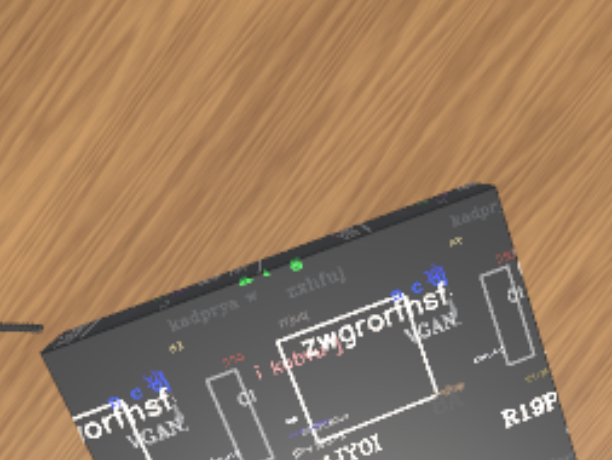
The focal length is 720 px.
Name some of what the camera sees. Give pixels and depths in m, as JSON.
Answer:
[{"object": "box", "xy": [320, 405], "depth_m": 0.234}, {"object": "bolt", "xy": [10, 328], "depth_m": 0.251}]

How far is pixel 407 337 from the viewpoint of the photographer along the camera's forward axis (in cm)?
23.3

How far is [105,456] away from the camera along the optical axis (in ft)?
0.758

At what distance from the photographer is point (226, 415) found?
9.14 inches

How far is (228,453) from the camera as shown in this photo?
0.233m
